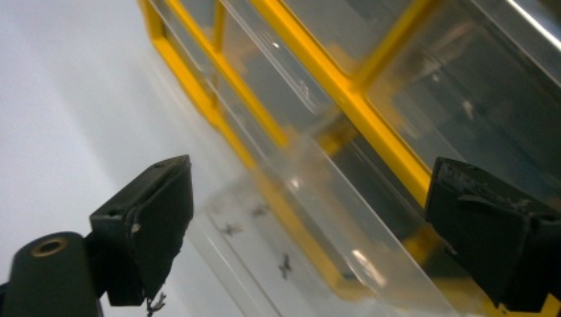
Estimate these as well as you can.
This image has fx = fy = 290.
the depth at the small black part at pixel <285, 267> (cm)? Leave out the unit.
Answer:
31.7
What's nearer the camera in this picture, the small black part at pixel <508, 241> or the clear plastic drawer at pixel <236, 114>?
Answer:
small black part
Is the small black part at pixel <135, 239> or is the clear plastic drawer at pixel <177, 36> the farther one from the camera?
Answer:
clear plastic drawer
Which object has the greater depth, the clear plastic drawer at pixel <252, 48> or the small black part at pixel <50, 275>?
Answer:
clear plastic drawer
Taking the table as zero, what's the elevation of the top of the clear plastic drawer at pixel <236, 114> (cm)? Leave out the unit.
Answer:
10.1
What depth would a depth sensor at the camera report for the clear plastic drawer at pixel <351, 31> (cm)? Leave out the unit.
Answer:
13.8
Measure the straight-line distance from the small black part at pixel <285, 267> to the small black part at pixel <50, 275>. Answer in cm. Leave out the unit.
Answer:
27.7
